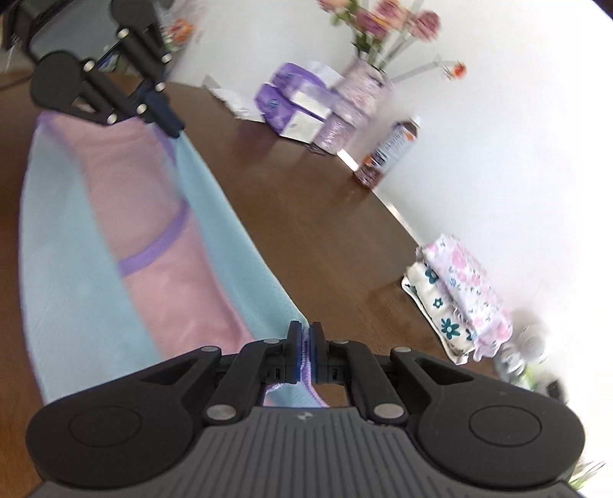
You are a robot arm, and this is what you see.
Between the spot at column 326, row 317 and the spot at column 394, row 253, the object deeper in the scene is the spot at column 394, row 253.
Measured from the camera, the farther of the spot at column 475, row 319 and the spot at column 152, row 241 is the spot at column 475, row 319.
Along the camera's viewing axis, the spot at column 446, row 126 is 54 centimeters out.
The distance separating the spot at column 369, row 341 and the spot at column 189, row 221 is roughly 22 centimeters.
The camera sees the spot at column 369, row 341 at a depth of 29 centimeters.
